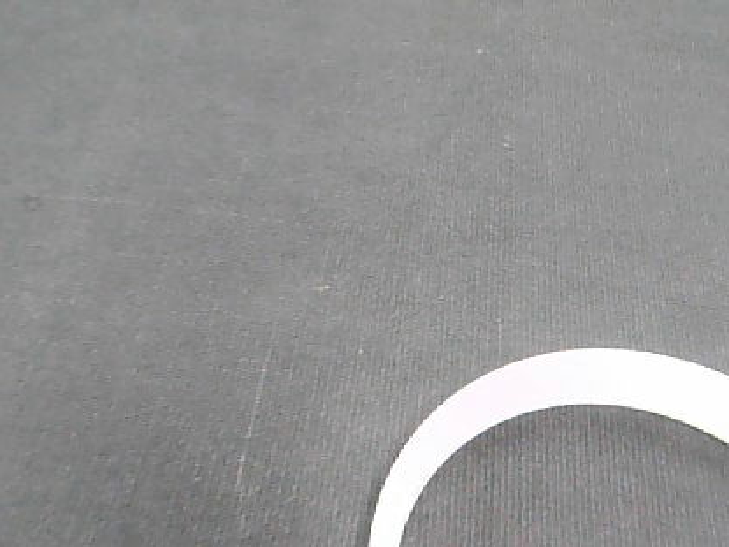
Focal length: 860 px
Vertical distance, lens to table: 27 centimetres
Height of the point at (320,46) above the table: 0 centimetres
